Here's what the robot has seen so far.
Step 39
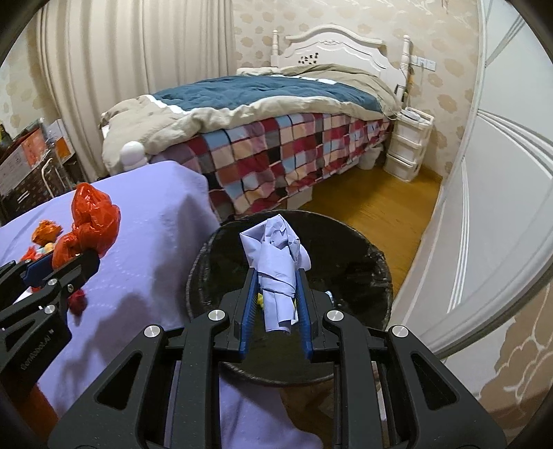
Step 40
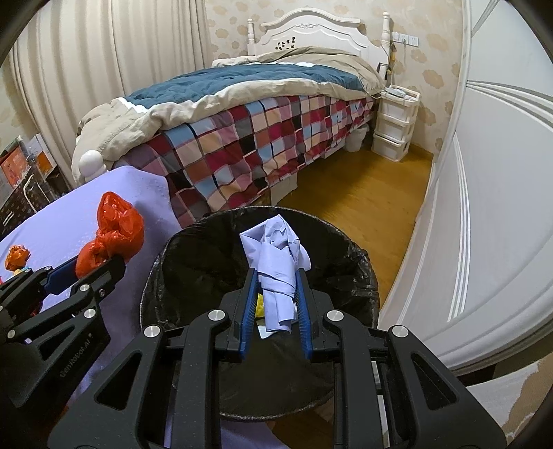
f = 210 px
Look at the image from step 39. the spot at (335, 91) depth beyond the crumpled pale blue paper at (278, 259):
75.2 centimetres
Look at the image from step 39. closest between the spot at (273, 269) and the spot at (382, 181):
the spot at (273, 269)
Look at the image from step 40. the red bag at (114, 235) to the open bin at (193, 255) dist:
17.8 centimetres
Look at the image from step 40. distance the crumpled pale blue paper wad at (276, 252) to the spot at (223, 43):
274.7 centimetres
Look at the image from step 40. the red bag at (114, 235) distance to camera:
11.1 centimetres
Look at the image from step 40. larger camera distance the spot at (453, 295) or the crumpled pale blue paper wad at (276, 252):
the spot at (453, 295)
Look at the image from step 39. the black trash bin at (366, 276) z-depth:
28.0 centimetres
